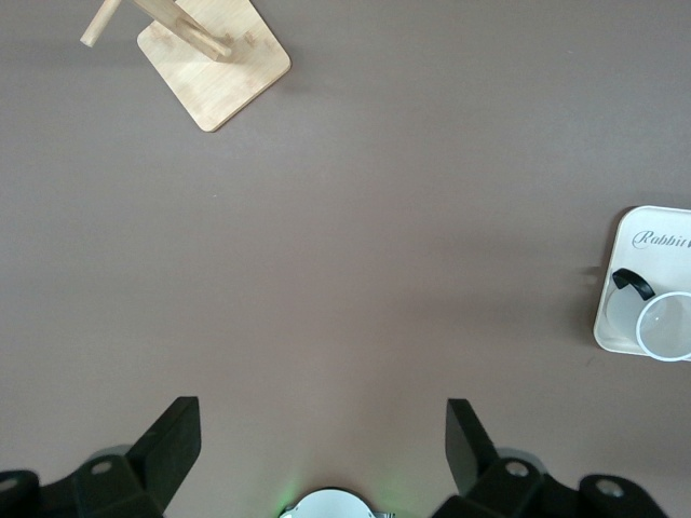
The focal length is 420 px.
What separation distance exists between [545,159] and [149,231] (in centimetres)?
59.3

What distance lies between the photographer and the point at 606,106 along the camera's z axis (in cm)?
56.8

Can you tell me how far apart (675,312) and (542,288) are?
0.621 feet

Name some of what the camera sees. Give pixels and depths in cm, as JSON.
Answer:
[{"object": "cup", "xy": [667, 321], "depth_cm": 61.2}, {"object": "tray", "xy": [610, 329], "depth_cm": 62.5}]

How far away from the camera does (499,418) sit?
2.192 ft

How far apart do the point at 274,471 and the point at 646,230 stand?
2.275 feet

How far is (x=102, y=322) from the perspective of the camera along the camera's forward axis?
2.203 ft

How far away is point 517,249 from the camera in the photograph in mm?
614

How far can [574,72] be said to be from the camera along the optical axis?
1.843ft

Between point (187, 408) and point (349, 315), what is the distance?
51.0 centimetres

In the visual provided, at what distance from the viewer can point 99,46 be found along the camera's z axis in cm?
58.9

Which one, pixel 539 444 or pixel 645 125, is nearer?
pixel 645 125

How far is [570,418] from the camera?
66.1cm

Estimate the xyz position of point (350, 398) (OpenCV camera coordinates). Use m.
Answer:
(0.002, 0.218, 0.674)

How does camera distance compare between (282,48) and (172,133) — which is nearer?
(282,48)

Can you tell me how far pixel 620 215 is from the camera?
1.957ft

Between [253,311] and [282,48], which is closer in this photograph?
[282,48]

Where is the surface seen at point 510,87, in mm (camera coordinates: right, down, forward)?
(221, -241, 570)
